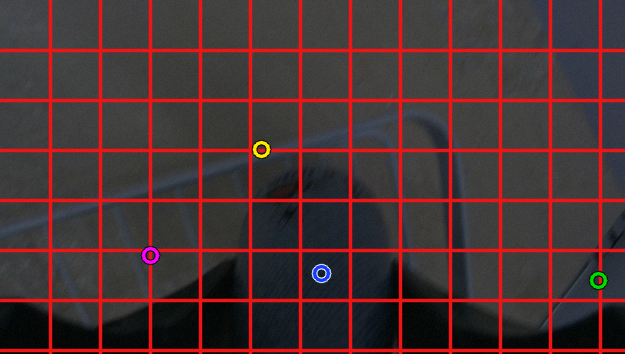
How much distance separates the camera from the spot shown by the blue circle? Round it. 10 centimetres
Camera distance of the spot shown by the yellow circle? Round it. 20 centimetres
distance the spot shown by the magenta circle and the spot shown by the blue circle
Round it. 14 centimetres
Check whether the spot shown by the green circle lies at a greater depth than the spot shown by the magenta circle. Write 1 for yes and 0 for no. 1
